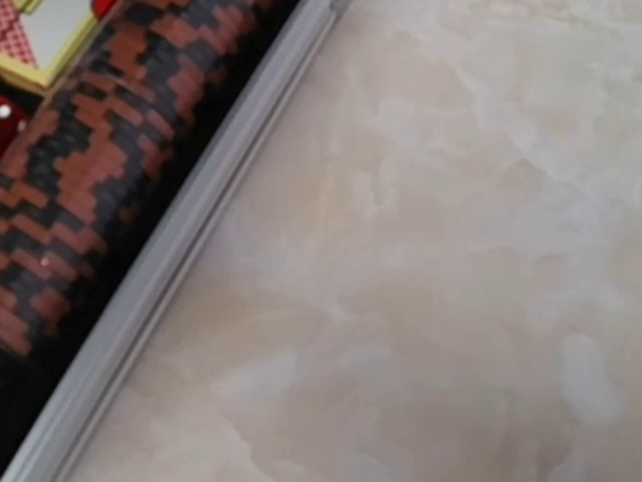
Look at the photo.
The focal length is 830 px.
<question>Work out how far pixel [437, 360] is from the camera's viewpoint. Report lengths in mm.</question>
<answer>Pixel [437, 360] sits about 221 mm away.</answer>
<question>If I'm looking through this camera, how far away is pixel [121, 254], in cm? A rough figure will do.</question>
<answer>20 cm.</answer>
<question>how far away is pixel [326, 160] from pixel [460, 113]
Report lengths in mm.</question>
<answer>Close to 44 mm.</answer>
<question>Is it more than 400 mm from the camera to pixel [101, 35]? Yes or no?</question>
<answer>no</answer>
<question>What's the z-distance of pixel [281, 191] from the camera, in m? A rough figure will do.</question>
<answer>Depth: 0.24 m.</answer>
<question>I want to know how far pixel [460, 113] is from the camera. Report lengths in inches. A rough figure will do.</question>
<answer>10 in or so.</answer>
